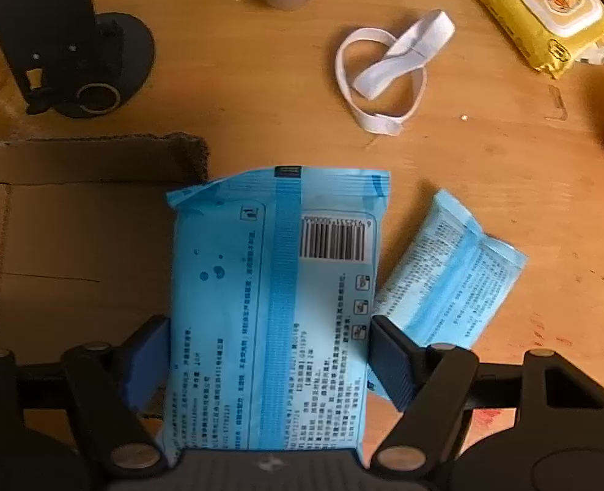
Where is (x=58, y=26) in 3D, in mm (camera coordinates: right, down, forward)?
(-136, -122, 207)

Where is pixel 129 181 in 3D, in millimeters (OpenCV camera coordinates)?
(-108, -40, 269)

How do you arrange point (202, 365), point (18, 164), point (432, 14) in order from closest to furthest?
point (202, 365)
point (18, 164)
point (432, 14)

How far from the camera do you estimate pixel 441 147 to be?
11.59 inches

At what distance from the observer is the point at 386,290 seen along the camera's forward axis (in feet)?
0.851

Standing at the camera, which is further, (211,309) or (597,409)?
(211,309)

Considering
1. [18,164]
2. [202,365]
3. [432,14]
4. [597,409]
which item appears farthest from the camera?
[432,14]

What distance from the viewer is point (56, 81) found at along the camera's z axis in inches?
9.27

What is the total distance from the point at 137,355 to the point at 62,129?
24.7cm

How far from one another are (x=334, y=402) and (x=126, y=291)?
0.175 metres

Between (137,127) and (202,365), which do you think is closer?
(202,365)

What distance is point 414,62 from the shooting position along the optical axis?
0.276m

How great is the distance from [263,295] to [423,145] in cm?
20.2

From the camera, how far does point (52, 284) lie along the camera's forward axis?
26.1 centimetres

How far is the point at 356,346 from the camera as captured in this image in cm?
13.6

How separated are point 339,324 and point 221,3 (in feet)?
0.902

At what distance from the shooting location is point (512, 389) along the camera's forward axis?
0.085 meters

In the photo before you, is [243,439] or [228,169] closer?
[243,439]

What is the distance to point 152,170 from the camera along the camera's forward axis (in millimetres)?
251

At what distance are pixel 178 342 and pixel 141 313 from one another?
14.4 centimetres

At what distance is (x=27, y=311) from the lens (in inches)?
10.13

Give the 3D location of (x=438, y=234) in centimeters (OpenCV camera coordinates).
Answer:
(8.1, -0.6, 26.3)

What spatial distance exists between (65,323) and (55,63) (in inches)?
6.42
